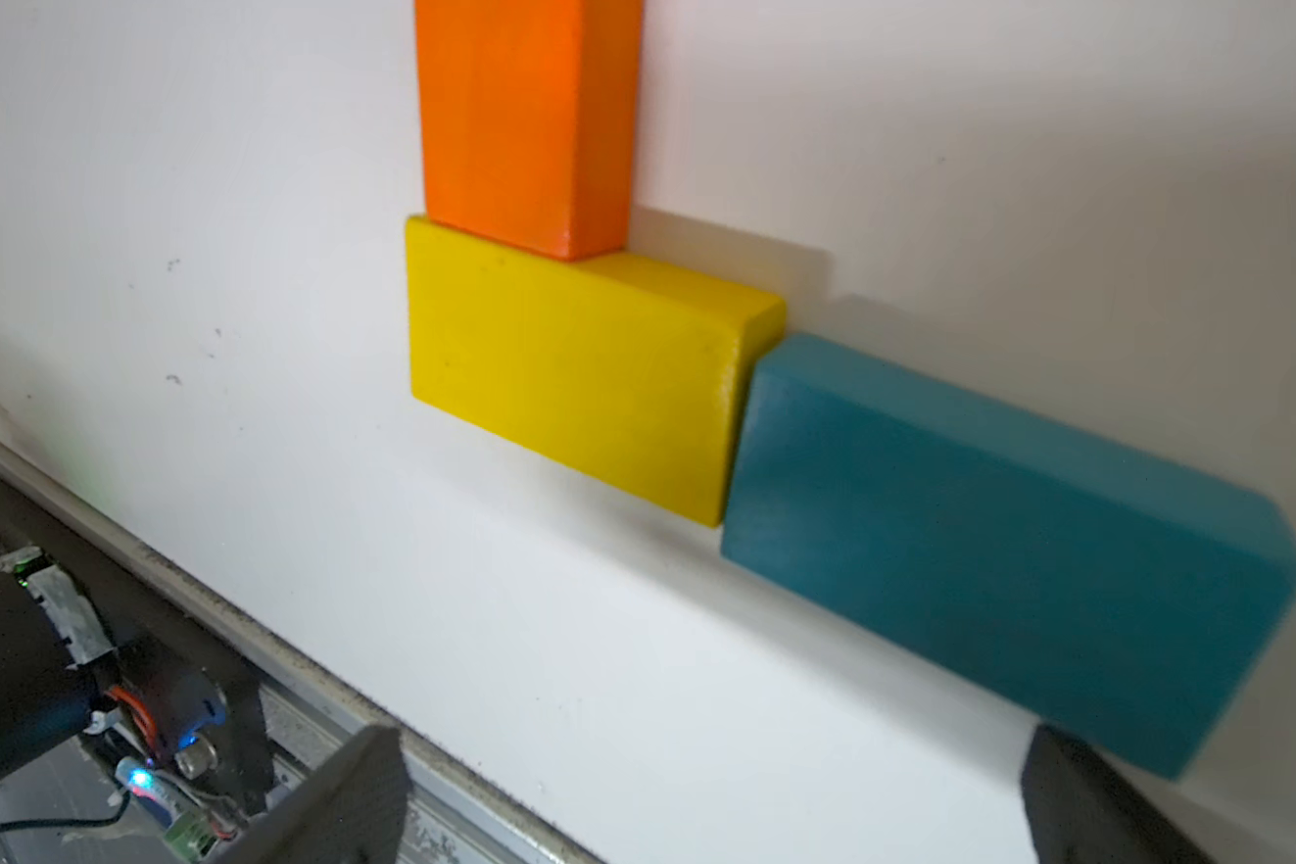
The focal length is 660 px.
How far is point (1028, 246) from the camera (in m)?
0.08
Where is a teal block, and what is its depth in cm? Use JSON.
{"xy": [1006, 554], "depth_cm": 7.6}
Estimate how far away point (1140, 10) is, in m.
0.07
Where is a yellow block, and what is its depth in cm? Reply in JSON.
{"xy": [581, 358], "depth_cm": 9.6}
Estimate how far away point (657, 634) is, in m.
0.12
